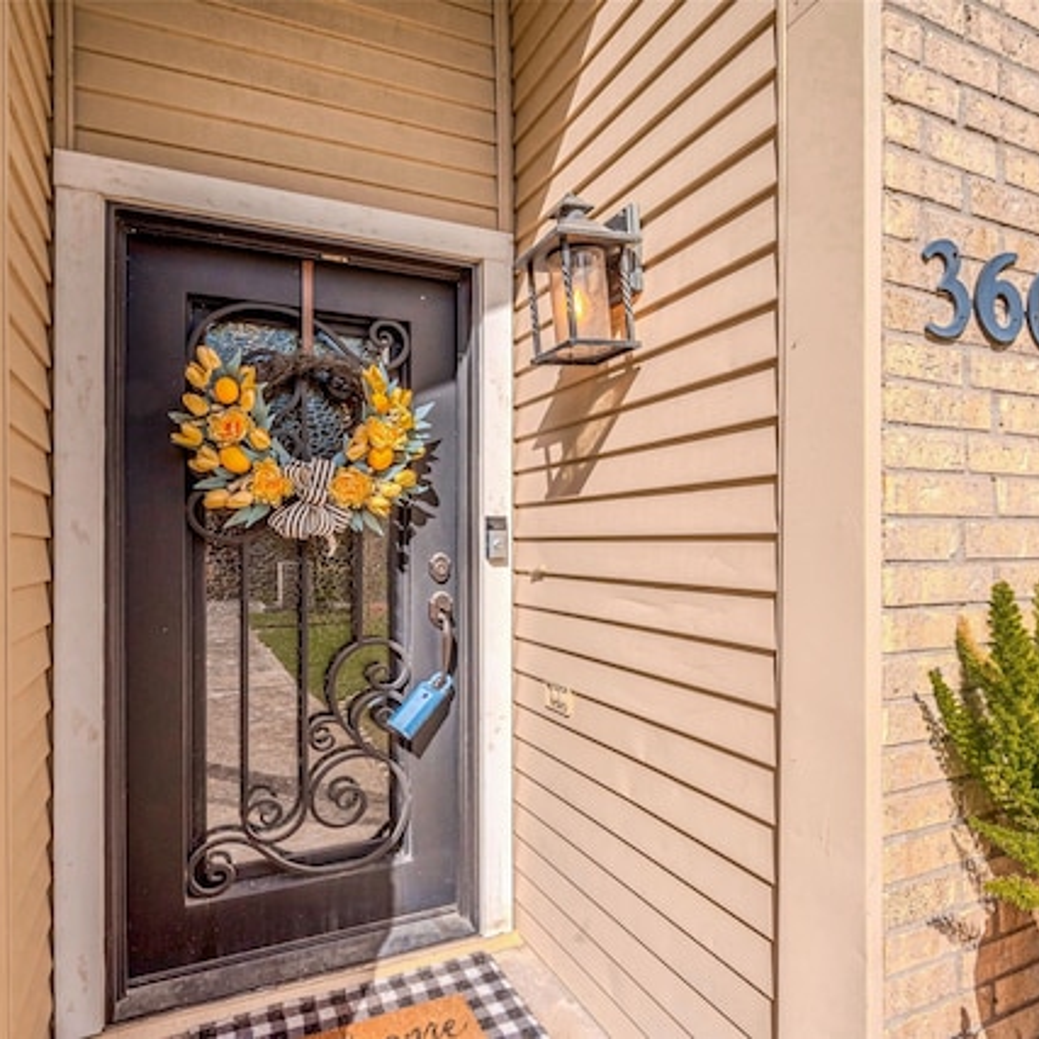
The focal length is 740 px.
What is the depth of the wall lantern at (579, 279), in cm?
163.8
